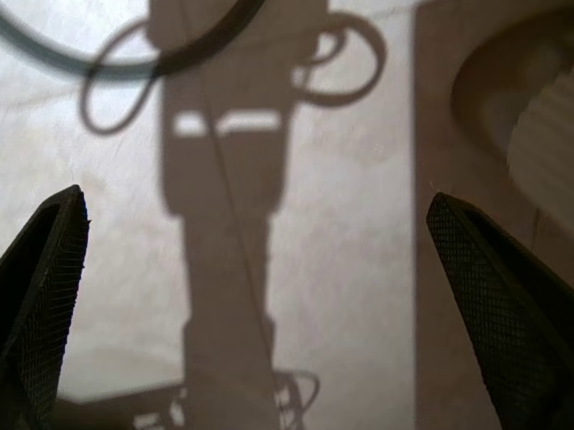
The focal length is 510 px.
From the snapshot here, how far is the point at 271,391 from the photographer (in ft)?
2.09

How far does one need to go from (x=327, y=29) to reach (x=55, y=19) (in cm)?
21.2

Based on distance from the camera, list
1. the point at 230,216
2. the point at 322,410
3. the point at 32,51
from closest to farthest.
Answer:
1. the point at 32,51
2. the point at 230,216
3. the point at 322,410

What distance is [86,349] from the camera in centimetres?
54.9

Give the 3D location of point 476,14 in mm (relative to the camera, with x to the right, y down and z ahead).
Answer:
(150, -161, 438)

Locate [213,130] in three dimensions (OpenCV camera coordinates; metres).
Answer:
(-0.066, -0.074, 0.446)

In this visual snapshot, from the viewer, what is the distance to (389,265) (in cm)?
56.3

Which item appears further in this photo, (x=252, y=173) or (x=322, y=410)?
(x=322, y=410)

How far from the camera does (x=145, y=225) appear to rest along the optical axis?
0.48 meters

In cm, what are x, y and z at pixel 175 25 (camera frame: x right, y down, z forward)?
(-8.8, -14.8, 39.5)

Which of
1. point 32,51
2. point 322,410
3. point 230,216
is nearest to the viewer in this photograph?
point 32,51

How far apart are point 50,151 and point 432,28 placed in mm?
337

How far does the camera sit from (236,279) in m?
0.54

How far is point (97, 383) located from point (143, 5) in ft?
1.40

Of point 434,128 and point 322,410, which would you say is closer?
point 434,128

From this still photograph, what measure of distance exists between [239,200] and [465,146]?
216mm

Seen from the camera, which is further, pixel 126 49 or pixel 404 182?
pixel 404 182

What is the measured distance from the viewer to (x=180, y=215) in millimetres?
485

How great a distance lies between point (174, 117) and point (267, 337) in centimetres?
28.2

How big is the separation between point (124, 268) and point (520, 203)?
405 mm

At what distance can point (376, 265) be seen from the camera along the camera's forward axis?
0.56 metres

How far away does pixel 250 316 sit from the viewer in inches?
22.27

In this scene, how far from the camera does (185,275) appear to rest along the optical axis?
52.2 cm
